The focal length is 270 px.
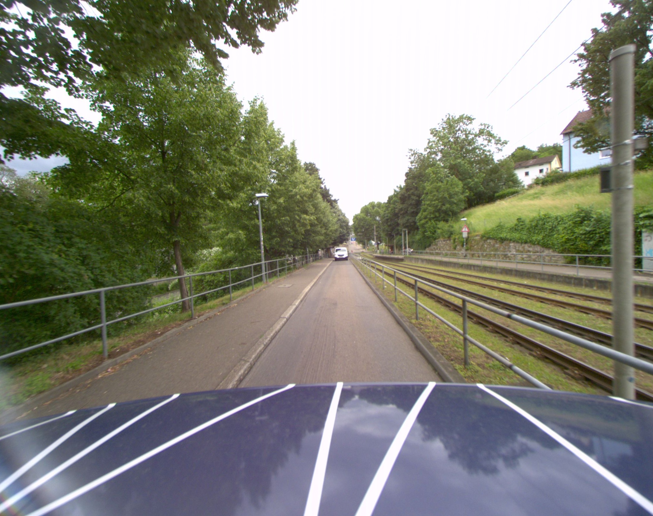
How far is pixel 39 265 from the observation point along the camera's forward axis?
3851mm

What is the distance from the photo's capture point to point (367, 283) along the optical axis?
11.1 metres

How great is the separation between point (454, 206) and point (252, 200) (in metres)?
30.8

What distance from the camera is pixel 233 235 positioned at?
43.4 ft

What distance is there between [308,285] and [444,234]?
2646 cm

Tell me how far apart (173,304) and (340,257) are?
70.7 ft

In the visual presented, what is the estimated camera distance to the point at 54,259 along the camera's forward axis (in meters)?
4.50

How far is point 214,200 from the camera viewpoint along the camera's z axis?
8.20 metres

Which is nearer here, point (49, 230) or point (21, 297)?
point (21, 297)

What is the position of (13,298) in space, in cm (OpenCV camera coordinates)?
(-436, 55, 410)

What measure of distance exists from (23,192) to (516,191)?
59.4m

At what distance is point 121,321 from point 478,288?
12.0 metres

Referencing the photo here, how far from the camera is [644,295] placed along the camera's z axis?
316 inches

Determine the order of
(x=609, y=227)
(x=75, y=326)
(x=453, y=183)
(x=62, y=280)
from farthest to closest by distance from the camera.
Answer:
(x=453, y=183) > (x=609, y=227) > (x=75, y=326) > (x=62, y=280)

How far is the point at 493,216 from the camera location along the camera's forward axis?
2551 cm

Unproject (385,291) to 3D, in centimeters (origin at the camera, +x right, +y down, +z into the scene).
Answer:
(196, 106, 879)

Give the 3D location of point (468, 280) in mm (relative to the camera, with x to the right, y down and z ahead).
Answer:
(7437, 1138, 13815)

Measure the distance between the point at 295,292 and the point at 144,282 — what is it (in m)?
5.34

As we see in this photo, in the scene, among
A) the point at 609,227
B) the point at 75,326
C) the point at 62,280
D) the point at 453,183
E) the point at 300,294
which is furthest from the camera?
the point at 453,183

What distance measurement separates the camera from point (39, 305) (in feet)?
16.2

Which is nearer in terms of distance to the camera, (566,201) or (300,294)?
(300,294)

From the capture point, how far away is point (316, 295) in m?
10.1

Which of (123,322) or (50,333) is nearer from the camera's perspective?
(50,333)
